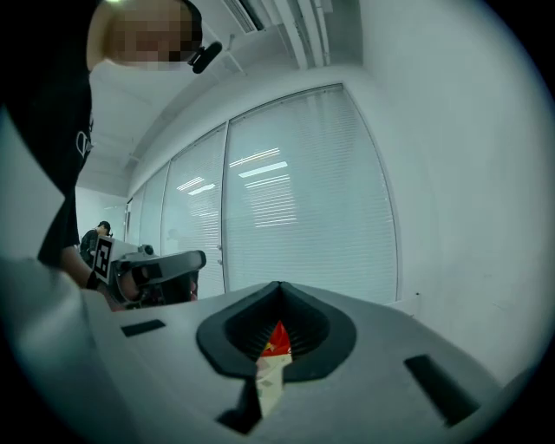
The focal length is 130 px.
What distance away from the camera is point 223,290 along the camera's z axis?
85.1cm

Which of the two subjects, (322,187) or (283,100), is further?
(283,100)

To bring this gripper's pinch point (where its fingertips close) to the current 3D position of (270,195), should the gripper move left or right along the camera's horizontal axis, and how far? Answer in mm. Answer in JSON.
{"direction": "left", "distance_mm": 44}

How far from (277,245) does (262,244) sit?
9.9cm

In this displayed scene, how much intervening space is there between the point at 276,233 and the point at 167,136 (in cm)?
268.7

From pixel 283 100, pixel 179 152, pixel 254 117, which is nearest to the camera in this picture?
pixel 283 100

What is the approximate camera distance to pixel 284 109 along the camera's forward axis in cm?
87.6

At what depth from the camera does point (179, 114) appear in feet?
5.600

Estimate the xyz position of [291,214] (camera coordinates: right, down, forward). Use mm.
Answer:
(74, -28, 758)

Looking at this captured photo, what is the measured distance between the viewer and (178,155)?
138.1cm

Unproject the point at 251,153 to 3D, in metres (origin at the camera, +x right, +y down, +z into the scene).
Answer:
(-0.206, -0.498, 0.923)

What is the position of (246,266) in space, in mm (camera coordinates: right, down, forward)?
(-215, 314, 827)

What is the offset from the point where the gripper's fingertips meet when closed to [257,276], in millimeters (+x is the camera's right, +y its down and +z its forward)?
(-127, 308, 682)

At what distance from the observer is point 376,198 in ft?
1.932

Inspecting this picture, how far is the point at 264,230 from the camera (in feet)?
2.652

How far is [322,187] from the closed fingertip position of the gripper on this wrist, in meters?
0.693

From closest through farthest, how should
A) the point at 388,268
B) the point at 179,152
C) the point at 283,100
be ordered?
the point at 388,268, the point at 283,100, the point at 179,152

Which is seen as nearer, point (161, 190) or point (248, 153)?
point (248, 153)

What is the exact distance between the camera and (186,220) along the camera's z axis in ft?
3.592

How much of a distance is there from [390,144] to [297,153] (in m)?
0.566

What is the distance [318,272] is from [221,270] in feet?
2.215

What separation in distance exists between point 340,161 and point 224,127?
1145 mm

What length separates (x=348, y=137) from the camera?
0.672m

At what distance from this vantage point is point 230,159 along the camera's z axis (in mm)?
998

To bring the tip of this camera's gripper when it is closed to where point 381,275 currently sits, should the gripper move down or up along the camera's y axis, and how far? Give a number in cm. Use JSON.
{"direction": "down", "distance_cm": 23.2}

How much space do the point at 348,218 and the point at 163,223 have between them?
187.1cm
